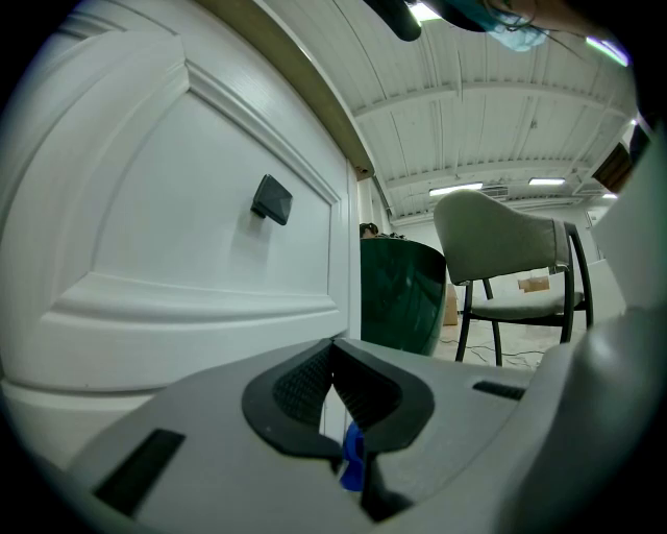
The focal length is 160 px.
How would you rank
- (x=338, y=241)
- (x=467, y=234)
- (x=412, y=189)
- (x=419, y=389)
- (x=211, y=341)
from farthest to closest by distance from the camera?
(x=412, y=189)
(x=467, y=234)
(x=338, y=241)
(x=211, y=341)
(x=419, y=389)

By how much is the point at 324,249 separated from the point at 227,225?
11.5 cm

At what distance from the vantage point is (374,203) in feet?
11.014

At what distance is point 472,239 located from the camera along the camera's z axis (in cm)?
38.0

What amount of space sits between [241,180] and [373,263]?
53.3cm

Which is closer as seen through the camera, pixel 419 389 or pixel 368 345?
pixel 419 389

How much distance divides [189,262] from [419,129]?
10.405 feet

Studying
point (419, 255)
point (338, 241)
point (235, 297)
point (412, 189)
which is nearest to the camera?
point (235, 297)

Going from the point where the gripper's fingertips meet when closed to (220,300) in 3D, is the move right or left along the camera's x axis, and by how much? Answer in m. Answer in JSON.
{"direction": "left", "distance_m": 0.073}

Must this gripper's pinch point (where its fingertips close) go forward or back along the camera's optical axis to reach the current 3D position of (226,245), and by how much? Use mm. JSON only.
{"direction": "back", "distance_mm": 22}

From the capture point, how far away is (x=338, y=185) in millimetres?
229

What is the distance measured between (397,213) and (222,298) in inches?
185.38

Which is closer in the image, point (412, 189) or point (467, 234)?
point (467, 234)

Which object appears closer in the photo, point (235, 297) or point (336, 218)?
point (235, 297)

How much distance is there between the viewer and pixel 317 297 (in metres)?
0.163

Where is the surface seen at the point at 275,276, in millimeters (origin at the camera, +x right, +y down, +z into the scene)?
(-46, 10, 122)

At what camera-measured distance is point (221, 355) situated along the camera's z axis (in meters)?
0.069

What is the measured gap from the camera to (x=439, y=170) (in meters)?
2.688

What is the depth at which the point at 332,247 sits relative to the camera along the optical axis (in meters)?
0.202

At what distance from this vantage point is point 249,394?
0.146 ft

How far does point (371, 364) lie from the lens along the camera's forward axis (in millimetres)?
70

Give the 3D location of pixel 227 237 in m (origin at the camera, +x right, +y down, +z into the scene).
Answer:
(-0.067, -0.017, 0.089)

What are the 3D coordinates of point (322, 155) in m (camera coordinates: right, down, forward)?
(-0.014, -0.154, 0.196)

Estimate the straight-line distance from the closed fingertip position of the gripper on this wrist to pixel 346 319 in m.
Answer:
0.103

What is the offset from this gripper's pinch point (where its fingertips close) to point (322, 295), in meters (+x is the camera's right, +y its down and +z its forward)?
(-0.019, -0.018, 0.064)

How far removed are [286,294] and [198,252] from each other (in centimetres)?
7.3

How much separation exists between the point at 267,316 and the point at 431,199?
4.610m
